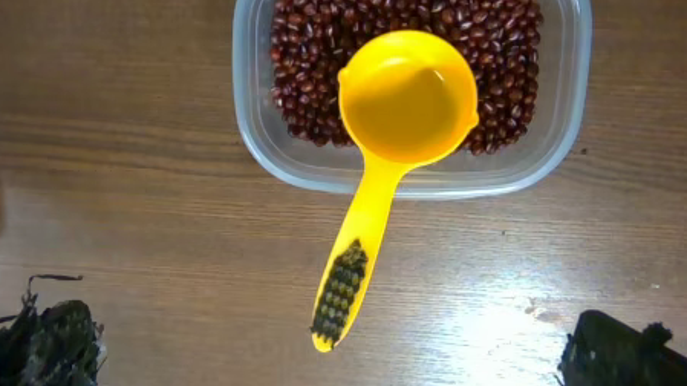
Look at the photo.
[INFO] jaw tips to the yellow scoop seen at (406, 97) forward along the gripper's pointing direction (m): 0.158
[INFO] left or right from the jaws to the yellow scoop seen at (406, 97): right
